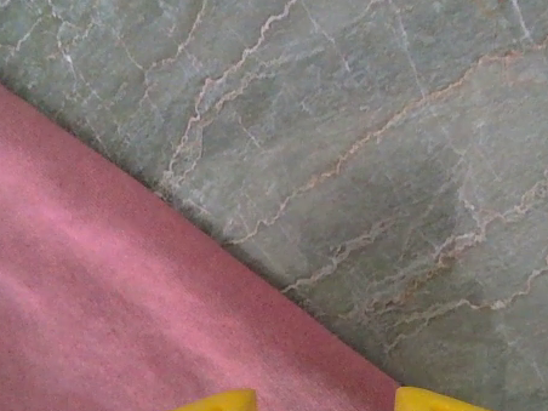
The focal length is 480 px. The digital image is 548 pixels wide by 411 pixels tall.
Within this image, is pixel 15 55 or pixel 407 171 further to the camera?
pixel 15 55

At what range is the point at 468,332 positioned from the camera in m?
0.10

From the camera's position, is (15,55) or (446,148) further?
(15,55)

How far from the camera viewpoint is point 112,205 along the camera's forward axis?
0.12 metres

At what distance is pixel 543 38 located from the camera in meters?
0.10

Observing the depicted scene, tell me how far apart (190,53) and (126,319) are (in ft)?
0.22

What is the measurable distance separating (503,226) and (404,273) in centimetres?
2.5

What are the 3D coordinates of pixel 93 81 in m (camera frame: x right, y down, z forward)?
(-0.045, -0.031, 0.125)

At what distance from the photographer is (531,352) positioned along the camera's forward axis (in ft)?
0.33

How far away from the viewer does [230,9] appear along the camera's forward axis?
11.6cm

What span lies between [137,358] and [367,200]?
0.07 m

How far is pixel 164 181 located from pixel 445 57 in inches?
2.86

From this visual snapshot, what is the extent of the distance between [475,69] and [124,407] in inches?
4.73

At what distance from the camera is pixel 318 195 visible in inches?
4.40

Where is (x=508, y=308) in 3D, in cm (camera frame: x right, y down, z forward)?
(5.3, 2.3, 10.1)

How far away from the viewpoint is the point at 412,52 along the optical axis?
0.348 ft

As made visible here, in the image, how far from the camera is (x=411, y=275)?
107 mm

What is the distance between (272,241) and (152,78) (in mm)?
50

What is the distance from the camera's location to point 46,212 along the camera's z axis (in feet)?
0.42

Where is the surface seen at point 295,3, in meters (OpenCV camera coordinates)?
(0.005, -0.047, 0.112)

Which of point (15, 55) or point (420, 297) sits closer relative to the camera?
point (420, 297)
